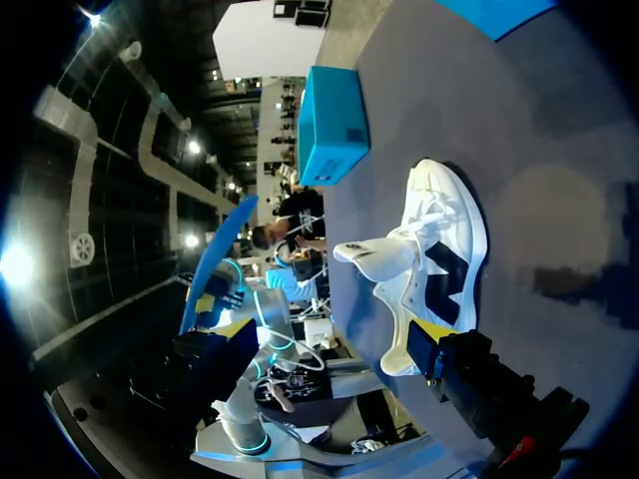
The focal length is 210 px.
<question>Taking depth into account, what's the distance between the spot at x=155, y=217 and the spot at x=400, y=354?</question>
<answer>22.0 ft</answer>
<question>What's the z-distance of the spot at x=245, y=110 from the camera?</question>
<answer>20.3 ft</answer>
<question>So how far away from us is the spot at x=326, y=98 in this picture?</question>
<answer>1.5 ft</answer>
<question>What depth does the camera see the spot at x=353, y=314 at?</question>
<answer>2.4 ft</answer>
<question>I need the depth offset of the spot at x=174, y=149 relative to the spot at x=400, y=354, please.</question>
<answer>15.2 ft</answer>
<question>The spot at x=162, y=164 — depth?</question>
<answer>14.5 ft</answer>
